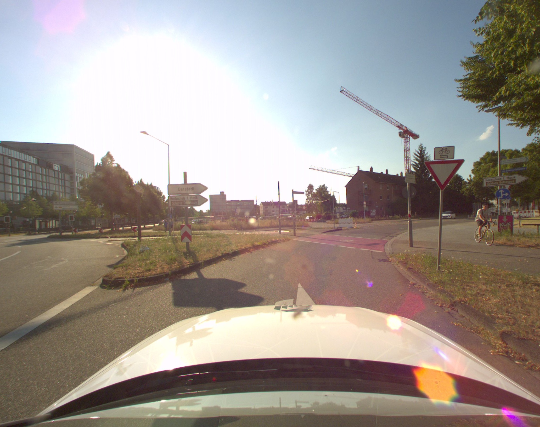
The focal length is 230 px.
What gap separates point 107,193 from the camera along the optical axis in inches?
1693

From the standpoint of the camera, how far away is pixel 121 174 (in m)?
46.0

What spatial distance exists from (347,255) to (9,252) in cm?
1816

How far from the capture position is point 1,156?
8575 centimetres

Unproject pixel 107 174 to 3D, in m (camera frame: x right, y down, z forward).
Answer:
(-29.20, -7.03, 45.29)

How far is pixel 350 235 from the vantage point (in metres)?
16.2

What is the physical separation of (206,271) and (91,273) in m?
3.62

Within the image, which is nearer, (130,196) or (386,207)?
(130,196)

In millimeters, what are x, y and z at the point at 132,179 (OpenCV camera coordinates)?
(-26514, -6456, 48069)

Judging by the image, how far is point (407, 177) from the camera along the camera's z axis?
9897 millimetres

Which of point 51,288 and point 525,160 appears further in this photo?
point 525,160

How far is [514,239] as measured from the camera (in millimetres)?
9312

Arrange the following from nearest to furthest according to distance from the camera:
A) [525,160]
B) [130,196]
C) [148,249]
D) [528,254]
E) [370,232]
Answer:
1. [528,254]
2. [148,249]
3. [525,160]
4. [370,232]
5. [130,196]

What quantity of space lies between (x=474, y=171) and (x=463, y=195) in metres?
7.97

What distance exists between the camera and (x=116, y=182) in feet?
147

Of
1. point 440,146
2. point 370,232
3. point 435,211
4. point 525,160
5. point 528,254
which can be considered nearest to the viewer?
point 440,146

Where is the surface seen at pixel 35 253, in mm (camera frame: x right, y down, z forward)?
(-11995, 2057, 13126)

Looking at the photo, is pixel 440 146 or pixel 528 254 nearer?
pixel 440 146

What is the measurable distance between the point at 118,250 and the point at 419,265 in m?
14.3

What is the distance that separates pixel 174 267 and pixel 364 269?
533 cm

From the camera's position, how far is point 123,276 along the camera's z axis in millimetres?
6029

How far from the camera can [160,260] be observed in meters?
7.76

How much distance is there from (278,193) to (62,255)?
1426cm
